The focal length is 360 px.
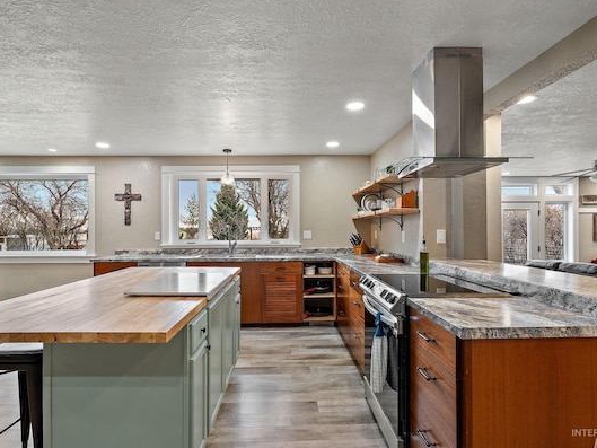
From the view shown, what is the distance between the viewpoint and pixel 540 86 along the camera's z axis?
2.33 m

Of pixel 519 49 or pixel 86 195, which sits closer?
pixel 519 49

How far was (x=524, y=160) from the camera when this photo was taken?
221 inches

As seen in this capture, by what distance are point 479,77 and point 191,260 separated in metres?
3.56

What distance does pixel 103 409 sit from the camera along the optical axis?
1.45m

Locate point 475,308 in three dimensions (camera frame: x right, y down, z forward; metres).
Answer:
(0.76, 0.36, 1.55)

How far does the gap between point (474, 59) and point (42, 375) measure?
9.17ft

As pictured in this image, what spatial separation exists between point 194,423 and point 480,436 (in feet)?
3.72

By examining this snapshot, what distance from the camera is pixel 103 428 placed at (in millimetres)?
1449

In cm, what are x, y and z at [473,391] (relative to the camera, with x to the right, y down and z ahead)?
(61, 58, 126)

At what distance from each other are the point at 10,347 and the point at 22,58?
1705 mm

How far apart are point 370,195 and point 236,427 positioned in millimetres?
3458

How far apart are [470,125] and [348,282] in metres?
1.87

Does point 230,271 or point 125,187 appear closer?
point 230,271

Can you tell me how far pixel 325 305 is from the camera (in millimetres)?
4619

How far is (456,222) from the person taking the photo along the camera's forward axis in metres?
3.15

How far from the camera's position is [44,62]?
2228mm

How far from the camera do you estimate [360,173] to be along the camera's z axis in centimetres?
519

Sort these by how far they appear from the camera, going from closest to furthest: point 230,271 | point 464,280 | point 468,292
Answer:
1. point 468,292
2. point 464,280
3. point 230,271

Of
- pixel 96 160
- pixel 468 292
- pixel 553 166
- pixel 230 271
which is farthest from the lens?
pixel 553 166

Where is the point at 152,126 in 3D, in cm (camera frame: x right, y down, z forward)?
(-150, -100, 368)

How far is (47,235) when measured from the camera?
5196 mm

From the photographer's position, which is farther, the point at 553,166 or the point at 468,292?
the point at 553,166
